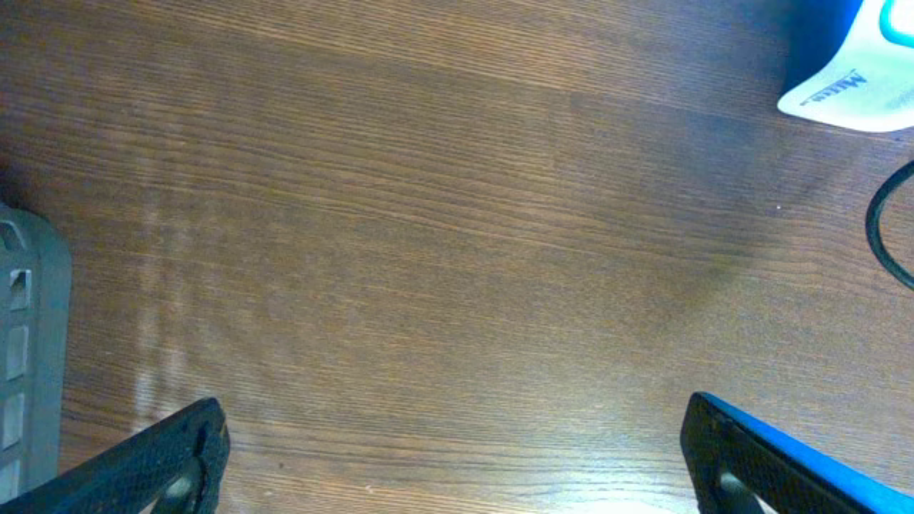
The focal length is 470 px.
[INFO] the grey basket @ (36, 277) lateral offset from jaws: 9.5 inches to the left
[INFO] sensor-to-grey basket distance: 10.3 inches
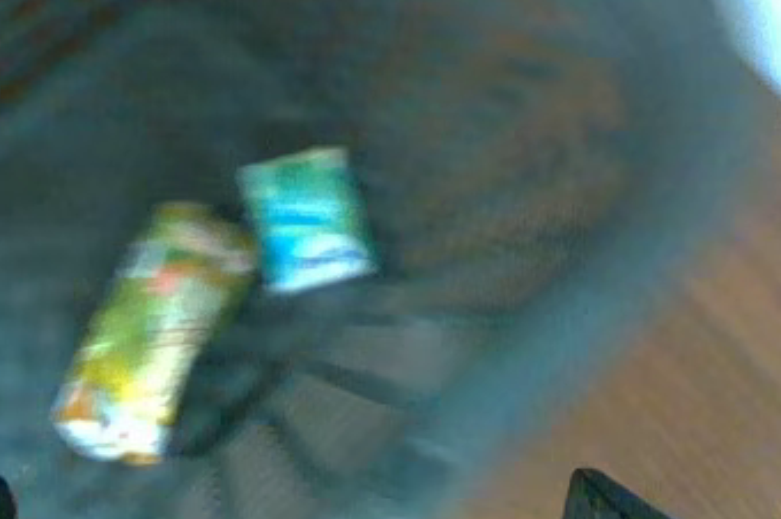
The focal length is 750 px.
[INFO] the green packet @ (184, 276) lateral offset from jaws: 2.3 inches to the left
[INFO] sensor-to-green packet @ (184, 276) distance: 15.1 inches
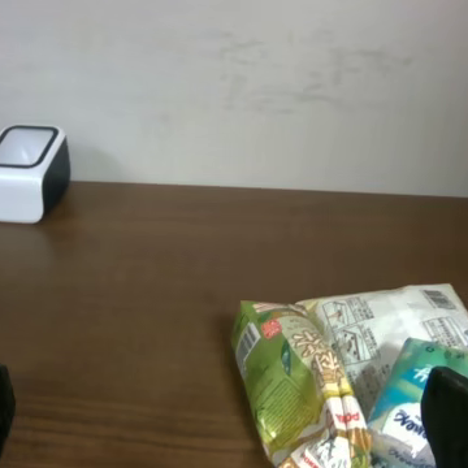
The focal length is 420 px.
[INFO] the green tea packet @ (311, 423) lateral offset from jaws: 2.1 inches to the right
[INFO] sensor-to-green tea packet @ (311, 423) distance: 9.3 inches
